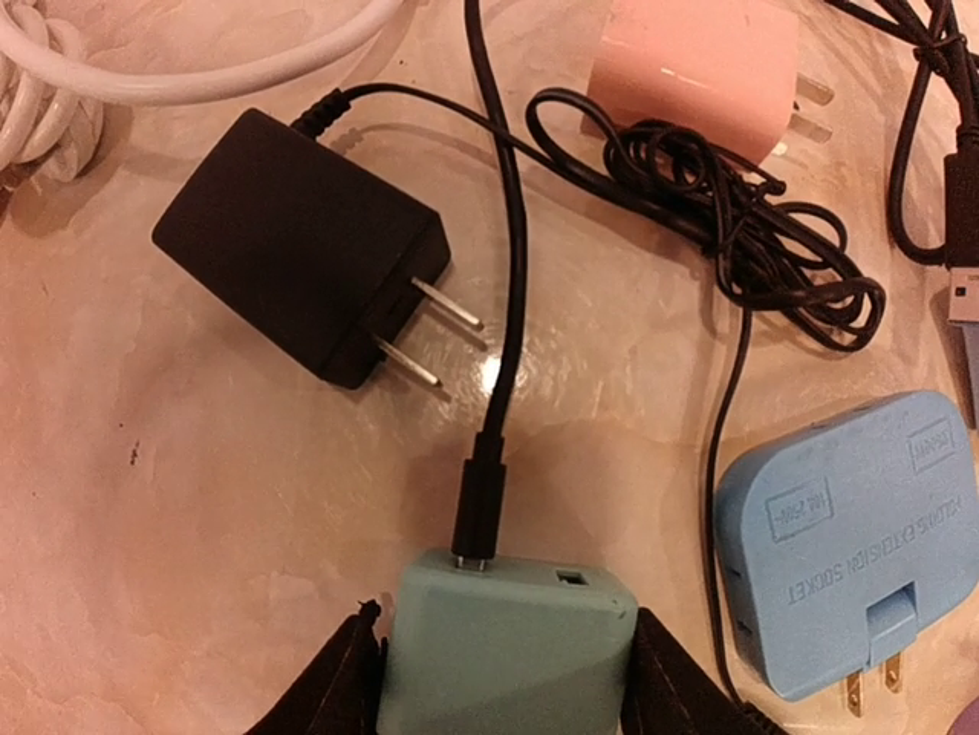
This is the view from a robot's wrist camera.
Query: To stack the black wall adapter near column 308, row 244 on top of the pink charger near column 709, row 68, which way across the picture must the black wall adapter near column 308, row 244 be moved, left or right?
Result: right
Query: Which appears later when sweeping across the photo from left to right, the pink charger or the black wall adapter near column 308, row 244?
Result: the pink charger
